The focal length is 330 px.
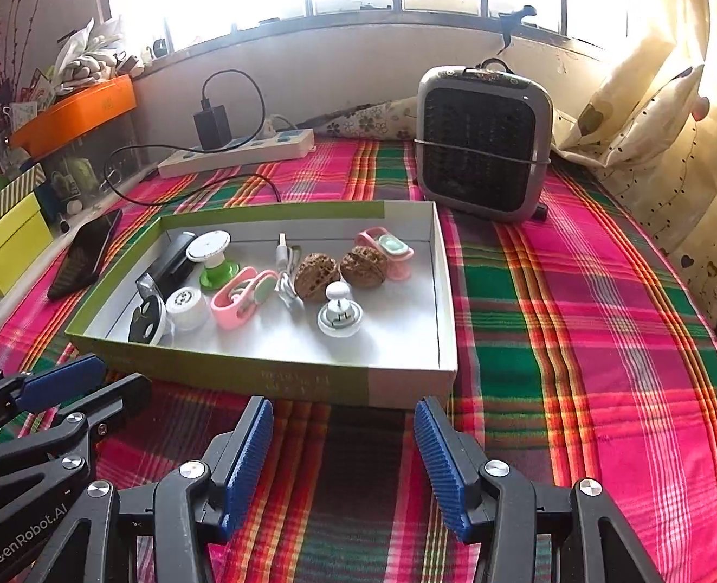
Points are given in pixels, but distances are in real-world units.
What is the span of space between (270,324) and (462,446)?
0.486 ft

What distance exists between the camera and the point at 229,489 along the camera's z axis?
6.6 cm

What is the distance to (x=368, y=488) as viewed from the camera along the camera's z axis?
129mm

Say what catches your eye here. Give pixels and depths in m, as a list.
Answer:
- shallow green box (257,372): 0.147 m
- black phone (86,255): 0.287 m
- white-and-green spool (212,258): 0.219 m
- small white knob (341,315): 0.182 m
- small grey heater (484,141): 0.241 m
- pink clip (240,297): 0.197 m

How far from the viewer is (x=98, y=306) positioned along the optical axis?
194 millimetres

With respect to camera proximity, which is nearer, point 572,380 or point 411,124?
point 572,380

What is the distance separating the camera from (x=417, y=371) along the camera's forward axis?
0.433 feet

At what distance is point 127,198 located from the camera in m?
0.43

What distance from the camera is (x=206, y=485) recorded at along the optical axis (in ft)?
0.22

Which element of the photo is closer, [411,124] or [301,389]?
[301,389]

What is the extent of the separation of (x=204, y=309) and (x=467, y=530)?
0.20 meters

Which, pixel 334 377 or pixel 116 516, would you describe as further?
pixel 334 377

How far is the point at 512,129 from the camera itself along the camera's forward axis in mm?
222

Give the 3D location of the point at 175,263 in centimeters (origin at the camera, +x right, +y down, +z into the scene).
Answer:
(-13.8, -2.3, 22.6)

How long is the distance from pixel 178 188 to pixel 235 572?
47.1cm

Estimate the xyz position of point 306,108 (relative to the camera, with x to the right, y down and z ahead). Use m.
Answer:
(-0.084, -0.316, 0.506)

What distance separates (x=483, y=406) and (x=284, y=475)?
10.3 cm

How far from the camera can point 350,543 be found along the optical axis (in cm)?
11.0
